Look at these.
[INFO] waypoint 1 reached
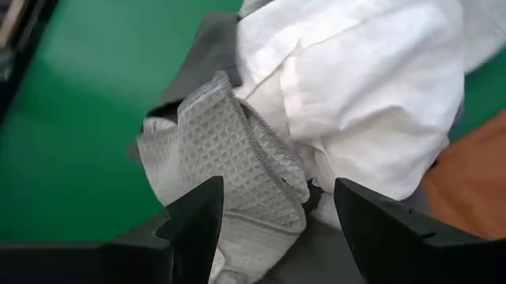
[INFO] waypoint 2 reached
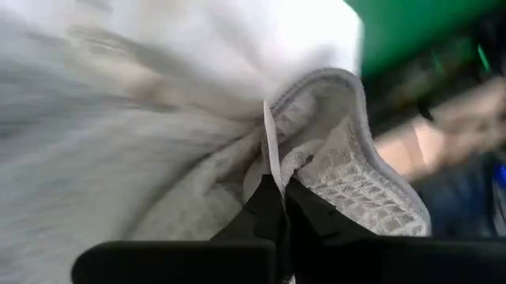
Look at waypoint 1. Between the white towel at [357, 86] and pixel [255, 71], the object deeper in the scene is pixel [255, 71].
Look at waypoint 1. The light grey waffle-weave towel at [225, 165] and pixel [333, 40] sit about 11.5 centimeters from each other.
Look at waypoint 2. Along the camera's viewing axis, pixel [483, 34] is 19.1 centimeters out.
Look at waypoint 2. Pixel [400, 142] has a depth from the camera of 28.0 centimeters.
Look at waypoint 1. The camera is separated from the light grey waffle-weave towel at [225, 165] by 18.9 centimeters.
